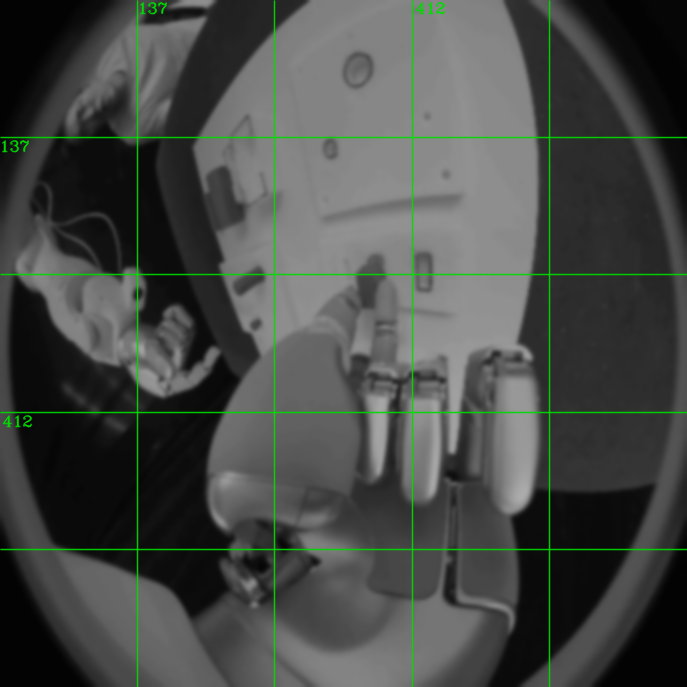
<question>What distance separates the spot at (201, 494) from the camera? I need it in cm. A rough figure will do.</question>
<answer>The spot at (201, 494) sits about 66 centimetres away.</answer>
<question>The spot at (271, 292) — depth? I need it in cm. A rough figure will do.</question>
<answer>Approximately 22 centimetres.</answer>
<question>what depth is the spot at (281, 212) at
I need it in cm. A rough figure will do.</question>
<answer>About 17 centimetres from the camera.</answer>
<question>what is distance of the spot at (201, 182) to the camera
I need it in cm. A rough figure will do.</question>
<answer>21 centimetres, roughly.</answer>
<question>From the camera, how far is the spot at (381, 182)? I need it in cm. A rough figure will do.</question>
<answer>Close to 11 centimetres.</answer>
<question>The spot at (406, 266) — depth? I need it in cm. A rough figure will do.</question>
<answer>Estimated at 13 centimetres.</answer>
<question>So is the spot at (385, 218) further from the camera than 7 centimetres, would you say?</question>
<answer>yep</answer>
